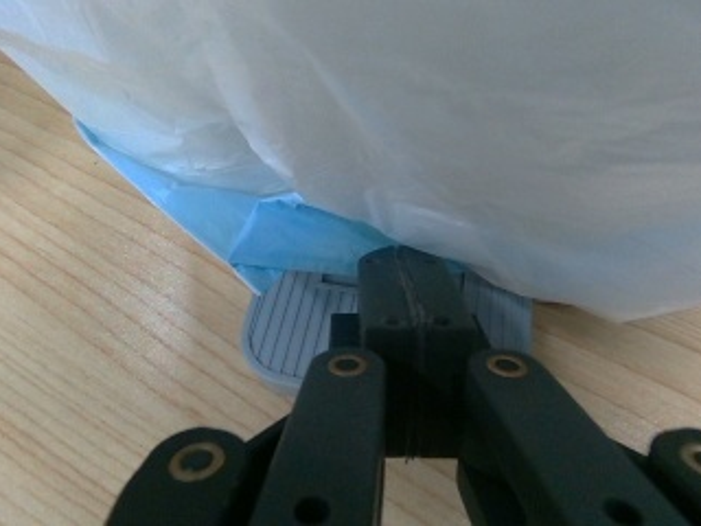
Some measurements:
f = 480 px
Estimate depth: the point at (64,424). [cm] 11.5 cm
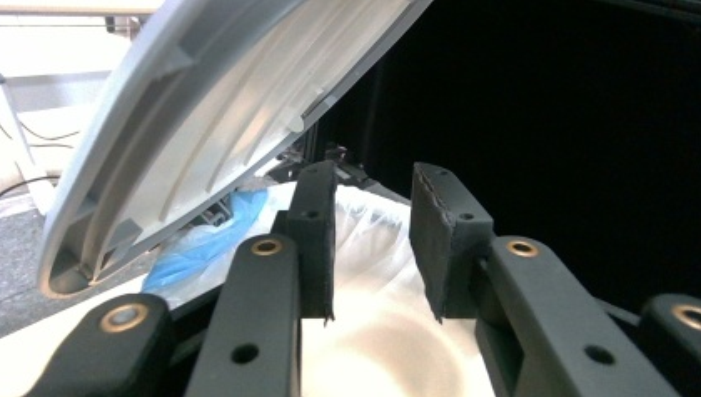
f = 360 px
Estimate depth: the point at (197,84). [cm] 6.5 cm
